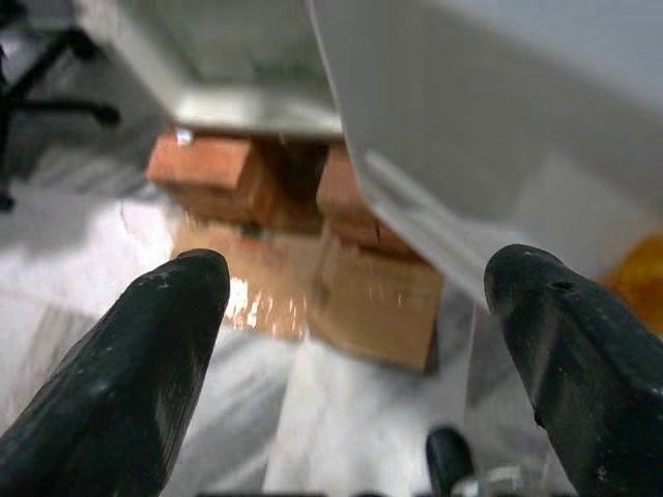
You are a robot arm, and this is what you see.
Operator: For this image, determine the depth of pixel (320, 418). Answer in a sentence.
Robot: It's 75.4 cm away.
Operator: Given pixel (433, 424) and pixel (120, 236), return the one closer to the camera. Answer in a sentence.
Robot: It's pixel (433, 424).
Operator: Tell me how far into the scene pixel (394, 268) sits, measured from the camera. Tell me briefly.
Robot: Somewhere near 82.7 cm.
